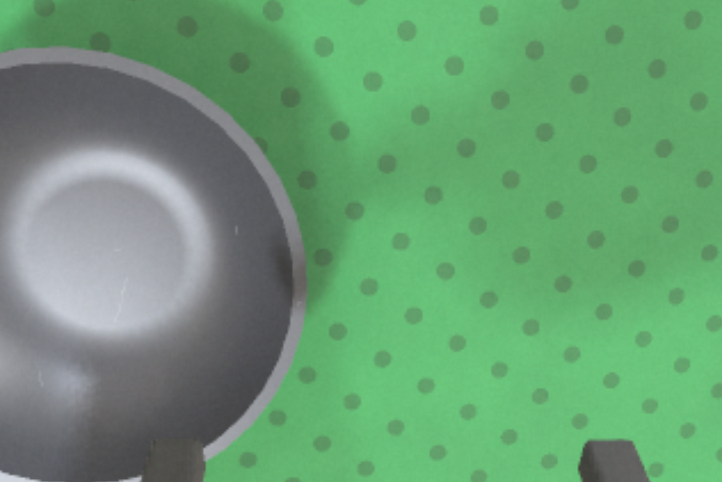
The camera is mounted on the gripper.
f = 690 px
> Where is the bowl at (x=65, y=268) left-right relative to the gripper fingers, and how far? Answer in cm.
My estimate is 7.9 cm left.
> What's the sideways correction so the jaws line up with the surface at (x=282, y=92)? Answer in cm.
It's 2.4 cm left.
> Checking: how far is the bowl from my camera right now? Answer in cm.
The camera is 17.4 cm from the bowl.
